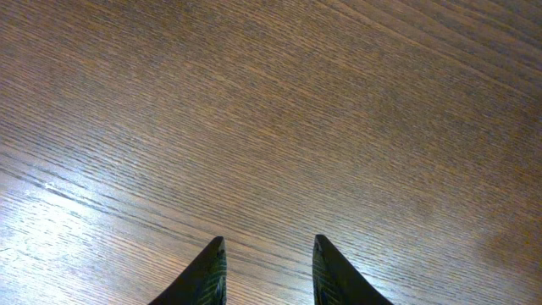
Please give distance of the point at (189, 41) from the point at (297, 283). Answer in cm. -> 16.5cm
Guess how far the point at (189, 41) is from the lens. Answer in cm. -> 15.2cm
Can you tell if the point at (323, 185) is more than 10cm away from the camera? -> yep
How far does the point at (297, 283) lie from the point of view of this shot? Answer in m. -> 0.183m
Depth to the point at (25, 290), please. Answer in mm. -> 194mm
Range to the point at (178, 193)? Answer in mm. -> 172mm
